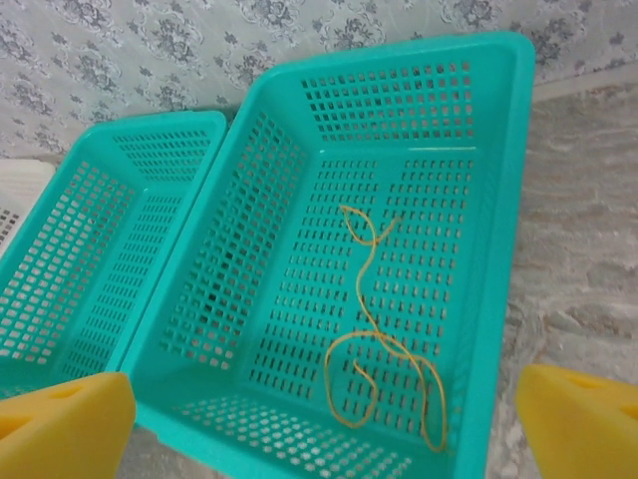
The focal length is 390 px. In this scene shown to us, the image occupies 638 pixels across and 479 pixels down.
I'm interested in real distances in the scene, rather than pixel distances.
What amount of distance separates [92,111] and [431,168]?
1.405ft

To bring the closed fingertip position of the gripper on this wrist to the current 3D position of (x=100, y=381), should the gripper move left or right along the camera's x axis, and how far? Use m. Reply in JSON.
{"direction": "left", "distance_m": 0.049}

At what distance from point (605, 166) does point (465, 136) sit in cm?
12.0

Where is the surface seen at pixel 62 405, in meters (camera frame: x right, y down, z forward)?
(-0.049, 0.032, 0.073)

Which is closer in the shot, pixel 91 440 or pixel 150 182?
pixel 91 440

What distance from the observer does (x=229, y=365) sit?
36.7 cm

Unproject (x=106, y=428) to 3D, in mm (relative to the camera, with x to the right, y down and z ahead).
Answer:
(-46, 41, 83)

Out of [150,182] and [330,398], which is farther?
[150,182]

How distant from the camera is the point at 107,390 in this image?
0.08 meters

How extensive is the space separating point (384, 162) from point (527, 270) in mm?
182

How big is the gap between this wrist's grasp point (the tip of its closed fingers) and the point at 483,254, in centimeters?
19.2

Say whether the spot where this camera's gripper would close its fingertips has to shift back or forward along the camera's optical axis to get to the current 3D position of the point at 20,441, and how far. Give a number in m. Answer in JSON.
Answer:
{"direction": "back", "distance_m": 0.031}

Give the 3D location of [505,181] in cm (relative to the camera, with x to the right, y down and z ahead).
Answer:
(11.8, -3.7, 24.6)

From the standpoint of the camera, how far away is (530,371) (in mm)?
89

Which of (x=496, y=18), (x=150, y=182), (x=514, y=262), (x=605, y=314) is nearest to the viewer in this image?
(x=605, y=314)

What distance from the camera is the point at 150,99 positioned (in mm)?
471

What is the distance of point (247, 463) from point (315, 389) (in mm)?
115

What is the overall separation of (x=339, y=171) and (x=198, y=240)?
0.18m

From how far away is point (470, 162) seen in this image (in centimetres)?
37.9

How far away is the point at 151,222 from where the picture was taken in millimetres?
535

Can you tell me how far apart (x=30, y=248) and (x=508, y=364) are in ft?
1.74

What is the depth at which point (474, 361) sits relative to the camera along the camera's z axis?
0.21 metres

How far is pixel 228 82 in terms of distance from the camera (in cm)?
44.1

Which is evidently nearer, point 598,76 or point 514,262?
point 514,262

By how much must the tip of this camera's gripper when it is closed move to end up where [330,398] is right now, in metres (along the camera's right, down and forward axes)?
(0.007, 0.098, 0.232)

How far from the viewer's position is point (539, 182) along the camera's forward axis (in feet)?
1.13

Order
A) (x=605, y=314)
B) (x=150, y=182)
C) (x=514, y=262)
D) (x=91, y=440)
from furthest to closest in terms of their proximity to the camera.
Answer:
(x=150, y=182), (x=514, y=262), (x=605, y=314), (x=91, y=440)
